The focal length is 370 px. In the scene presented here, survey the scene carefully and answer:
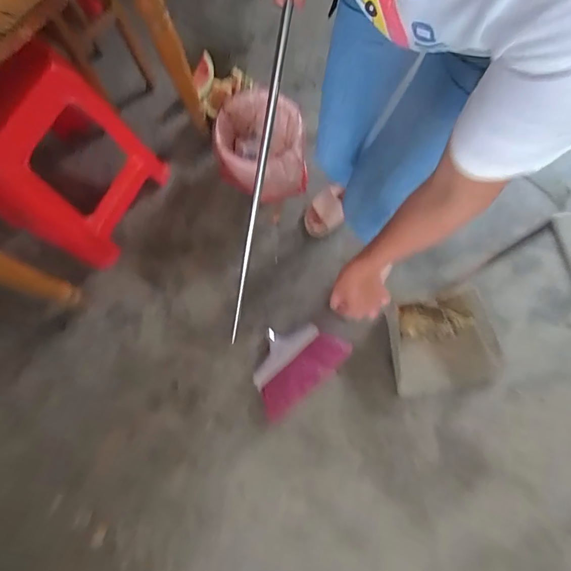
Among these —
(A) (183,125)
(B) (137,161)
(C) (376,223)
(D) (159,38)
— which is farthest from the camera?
(A) (183,125)

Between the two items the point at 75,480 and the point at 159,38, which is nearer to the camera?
the point at 159,38

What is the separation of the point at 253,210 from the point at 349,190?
0.23m

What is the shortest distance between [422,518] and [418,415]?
0.25 meters

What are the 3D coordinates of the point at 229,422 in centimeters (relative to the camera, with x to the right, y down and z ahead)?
(-16.1, 39.3, 105.7)

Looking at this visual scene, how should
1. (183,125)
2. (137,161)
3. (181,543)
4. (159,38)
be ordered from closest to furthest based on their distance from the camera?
(159,38), (181,543), (137,161), (183,125)

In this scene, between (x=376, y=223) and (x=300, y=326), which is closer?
(x=376, y=223)

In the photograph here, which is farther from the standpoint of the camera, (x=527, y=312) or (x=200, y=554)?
(x=527, y=312)

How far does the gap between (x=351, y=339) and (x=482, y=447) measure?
0.45m

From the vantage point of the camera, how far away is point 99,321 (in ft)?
3.69

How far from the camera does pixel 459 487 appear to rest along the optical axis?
957 millimetres

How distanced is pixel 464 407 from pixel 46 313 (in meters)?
1.23

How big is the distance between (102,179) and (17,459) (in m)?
0.91

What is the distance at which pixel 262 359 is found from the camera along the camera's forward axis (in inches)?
41.28

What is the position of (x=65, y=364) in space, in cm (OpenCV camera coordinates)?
(-67.1, 24.0, 112.7)

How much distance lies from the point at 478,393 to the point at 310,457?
504 millimetres

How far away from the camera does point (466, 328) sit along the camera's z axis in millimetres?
1079

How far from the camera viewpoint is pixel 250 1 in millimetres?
1731

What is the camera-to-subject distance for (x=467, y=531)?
92.8cm

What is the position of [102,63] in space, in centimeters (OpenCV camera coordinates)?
(-68.0, -82.6, 137.4)

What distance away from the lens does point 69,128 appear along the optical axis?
1199mm

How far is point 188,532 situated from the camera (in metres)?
0.98

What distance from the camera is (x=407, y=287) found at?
111.0 cm
